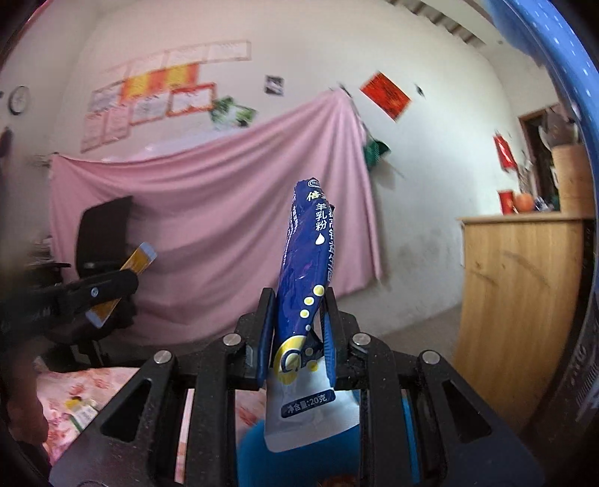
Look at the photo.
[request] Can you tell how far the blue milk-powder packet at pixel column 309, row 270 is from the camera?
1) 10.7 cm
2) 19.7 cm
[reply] 1
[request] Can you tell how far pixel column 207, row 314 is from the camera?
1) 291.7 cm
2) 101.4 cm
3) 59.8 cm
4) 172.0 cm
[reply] 2
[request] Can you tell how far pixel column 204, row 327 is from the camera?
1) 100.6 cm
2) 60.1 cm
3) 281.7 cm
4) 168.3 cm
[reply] 1
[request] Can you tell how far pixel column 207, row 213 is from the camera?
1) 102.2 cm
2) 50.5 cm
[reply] 1
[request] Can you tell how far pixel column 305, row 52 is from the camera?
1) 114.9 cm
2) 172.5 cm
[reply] 1
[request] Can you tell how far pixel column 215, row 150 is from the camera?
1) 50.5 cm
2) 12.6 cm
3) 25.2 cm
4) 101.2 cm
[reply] 4
